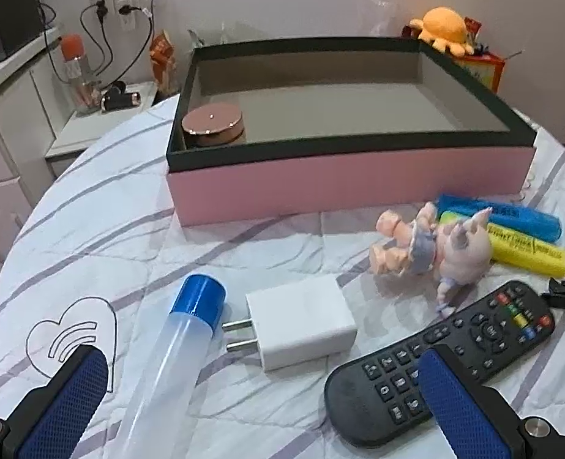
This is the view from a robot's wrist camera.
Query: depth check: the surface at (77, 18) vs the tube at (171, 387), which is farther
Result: The surface at (77, 18).
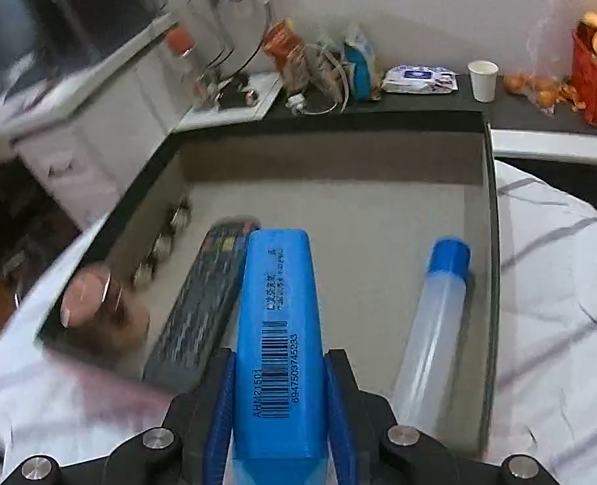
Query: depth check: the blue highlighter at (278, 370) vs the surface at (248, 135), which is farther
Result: The surface at (248, 135).
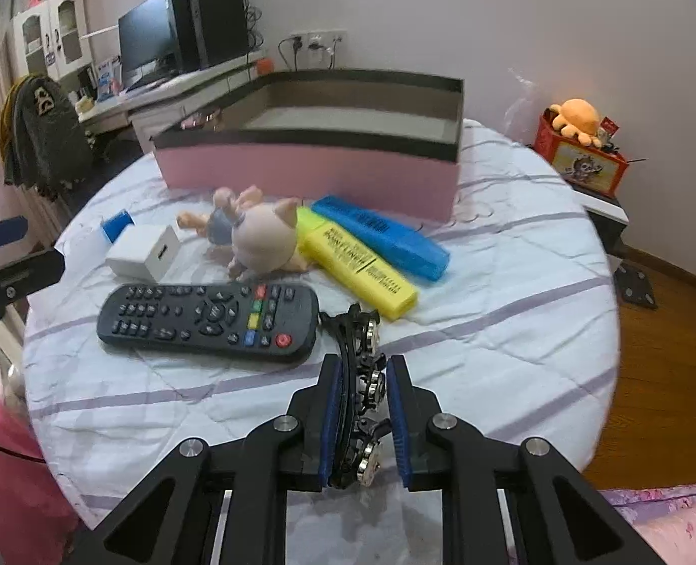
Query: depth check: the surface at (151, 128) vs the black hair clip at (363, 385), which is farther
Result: The surface at (151, 128).
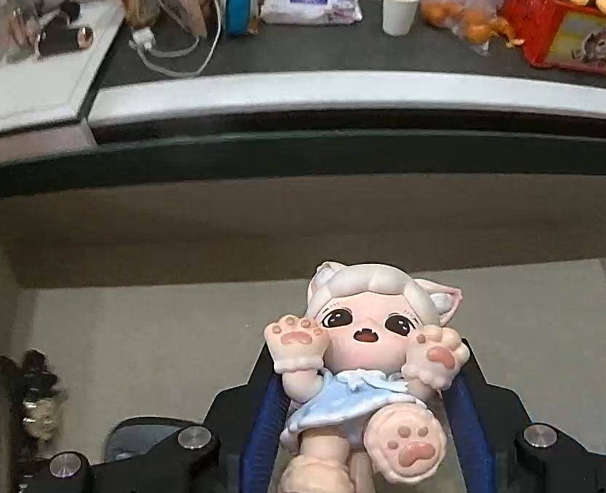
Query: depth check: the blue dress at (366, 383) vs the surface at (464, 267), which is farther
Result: The surface at (464, 267).
